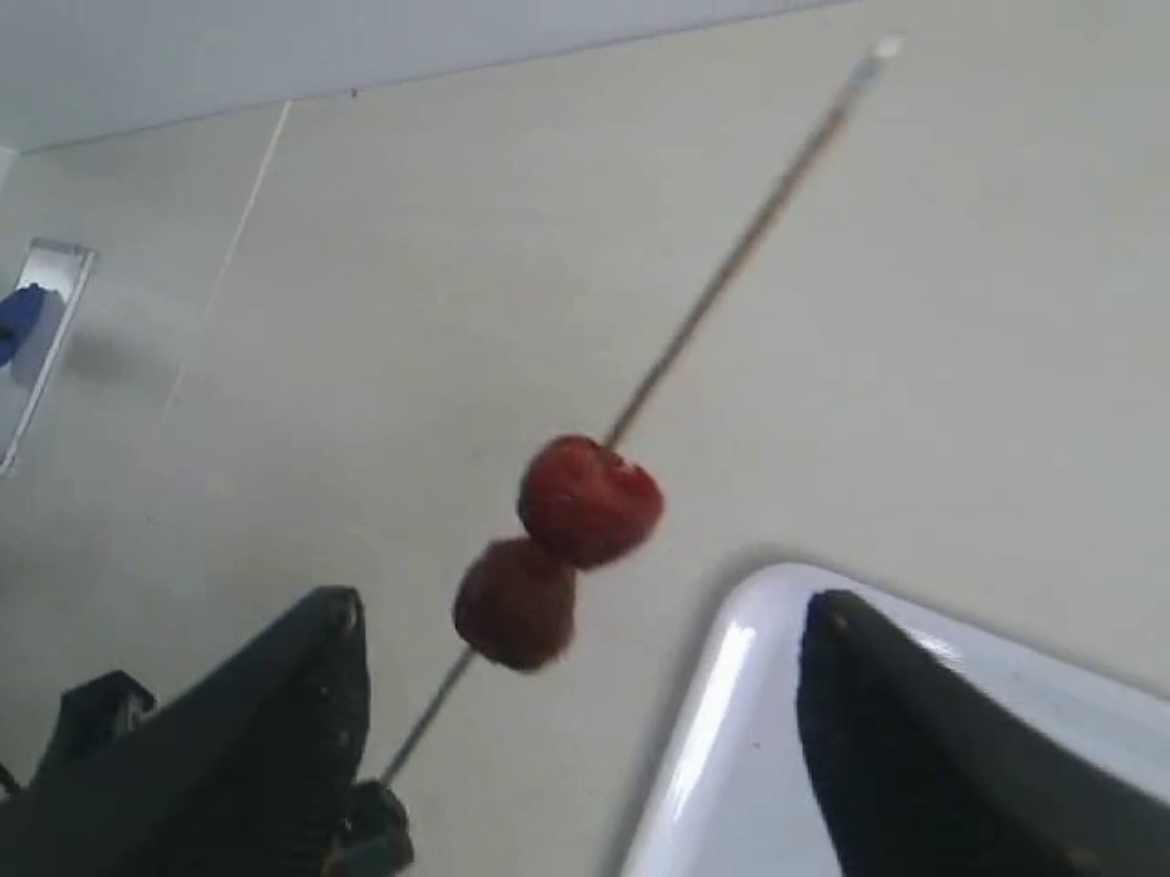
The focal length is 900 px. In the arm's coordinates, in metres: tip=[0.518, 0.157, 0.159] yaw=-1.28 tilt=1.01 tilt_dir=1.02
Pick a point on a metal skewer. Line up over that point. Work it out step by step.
Metal skewer: at (887, 46)
Where the gripper would land: (1065, 682)
Gap right in the image: about -0.036 m
Gap up in the image: about 0.239 m
Image right, in the arm's axes = (cos(yaw), sin(yaw)) = (cos(-1.28), sin(-1.28)) = (0.287, -0.958)
Image up, in the arm's axes = (-sin(yaw), cos(yaw)) = (0.958, 0.287)
Move = gap right * image right + gap up * image up = -0.036 * (0.287, -0.958) + 0.239 * (0.958, 0.287) = (0.219, 0.103) m
Target = tip + move = (0.518, 0.157) + (0.219, 0.103) = (0.737, 0.260) m
Length of the move = sqrt(0.219^2 + 0.103^2) = 0.242 m
Lined up before the move (within 0.02 m)? 0.242 >= 0.02, so no
